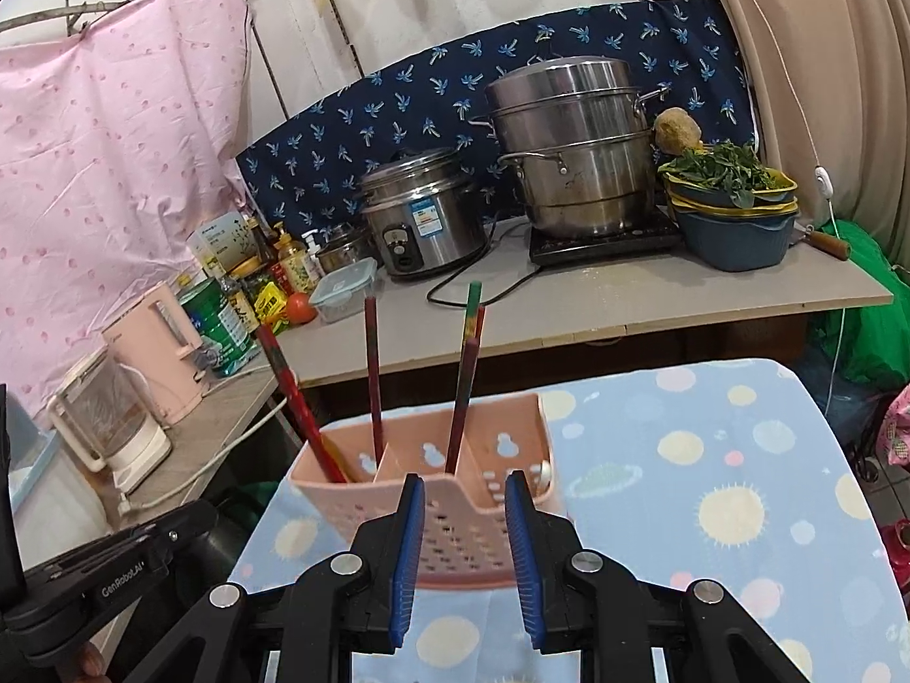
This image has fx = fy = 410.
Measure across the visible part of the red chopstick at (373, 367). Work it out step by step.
Physical size ≈ 12.6 cm
Opposite edges: (369, 296), (379, 464)
Apparent size = √((379 − 369)² + (464 − 296)²) = 168 px
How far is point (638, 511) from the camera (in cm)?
31.8
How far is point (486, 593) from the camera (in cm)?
30.5
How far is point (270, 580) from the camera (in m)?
0.378
